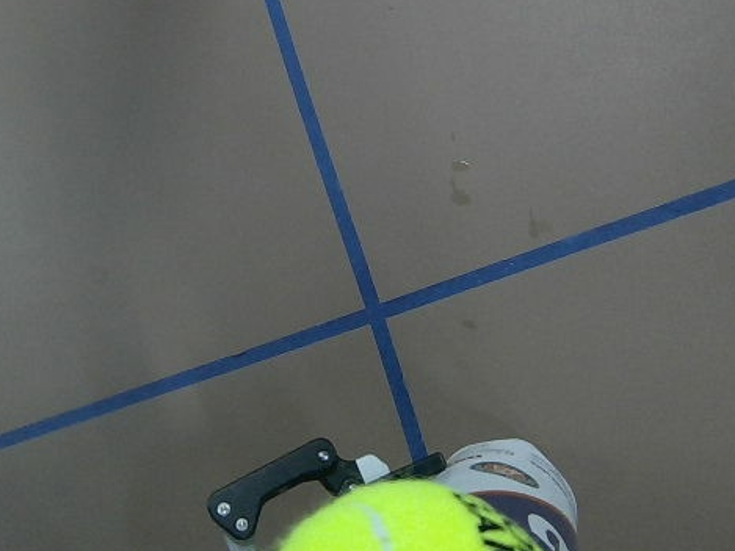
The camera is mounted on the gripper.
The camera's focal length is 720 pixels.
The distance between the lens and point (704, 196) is 16 inches.
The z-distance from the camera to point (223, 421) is 18 inches.
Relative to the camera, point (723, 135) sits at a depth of 16 inches.
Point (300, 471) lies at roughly 12 inches from the camera.
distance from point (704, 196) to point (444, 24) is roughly 7 inches
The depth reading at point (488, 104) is 18 inches.
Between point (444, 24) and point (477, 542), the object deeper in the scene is point (444, 24).
